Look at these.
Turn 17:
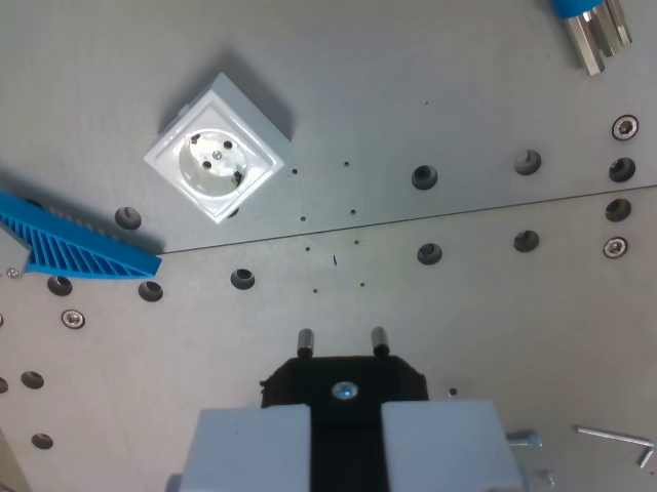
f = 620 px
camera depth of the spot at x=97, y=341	488 millimetres.
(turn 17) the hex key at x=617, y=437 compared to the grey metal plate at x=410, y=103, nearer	The grey metal plate.
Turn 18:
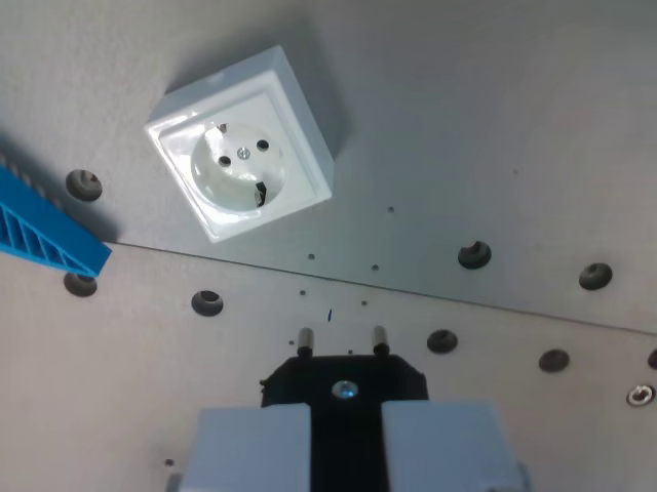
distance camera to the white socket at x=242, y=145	278 millimetres.
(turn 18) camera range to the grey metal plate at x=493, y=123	310 millimetres.
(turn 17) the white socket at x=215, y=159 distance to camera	390 millimetres.
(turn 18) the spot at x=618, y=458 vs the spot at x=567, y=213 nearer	The spot at x=567, y=213.
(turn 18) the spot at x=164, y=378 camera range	381 millimetres.
